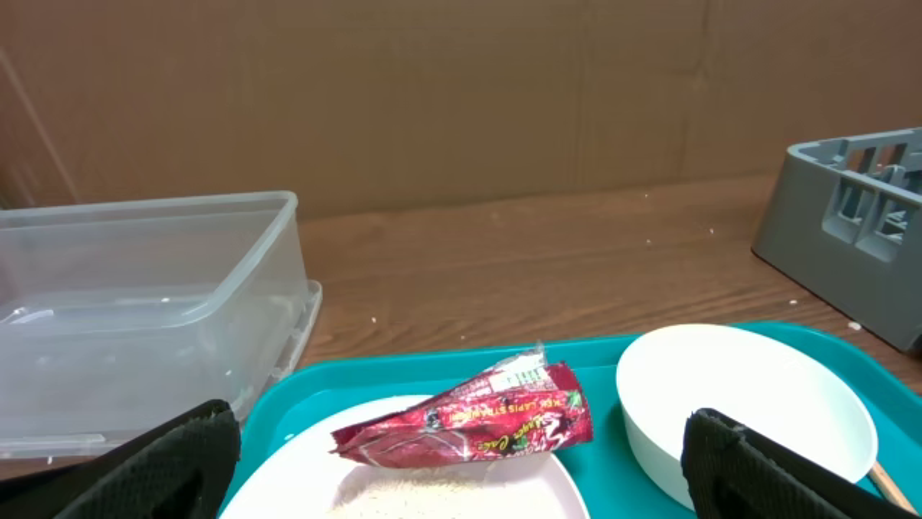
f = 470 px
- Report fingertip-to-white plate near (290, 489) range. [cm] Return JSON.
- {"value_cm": 21.4}
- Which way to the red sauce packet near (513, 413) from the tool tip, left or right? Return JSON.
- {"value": "right"}
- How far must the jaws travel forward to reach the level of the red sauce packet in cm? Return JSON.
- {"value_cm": 11.7}
